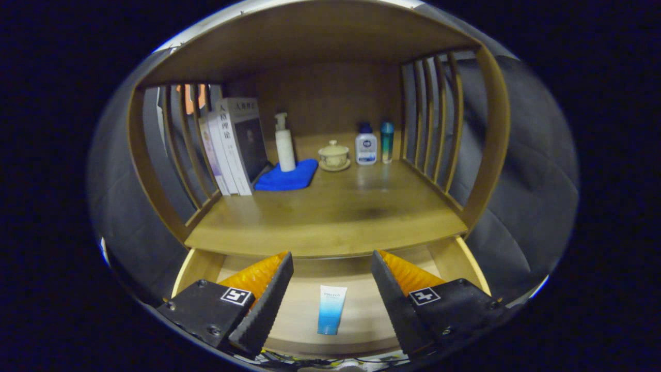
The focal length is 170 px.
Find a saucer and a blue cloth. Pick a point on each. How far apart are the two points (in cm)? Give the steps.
Saucer: at (334, 169), depth ~ 43.4 cm
Blue cloth: at (288, 177), depth ~ 39.5 cm
Offset across the image ~ 11.5 cm
Depth offset = 43.4 - 39.5 = 3.9 cm
Distance = sqrt(offset across the image**2 + depth offset**2) = sqrt(11.5**2 + 3.9**2) = 12.1 cm
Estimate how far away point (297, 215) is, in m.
0.288
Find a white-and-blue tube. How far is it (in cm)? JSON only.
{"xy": [331, 308], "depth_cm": 19.4}
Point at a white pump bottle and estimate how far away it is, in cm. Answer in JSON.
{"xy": [284, 145], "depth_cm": 41.8}
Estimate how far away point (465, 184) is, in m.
0.627
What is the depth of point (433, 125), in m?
0.288
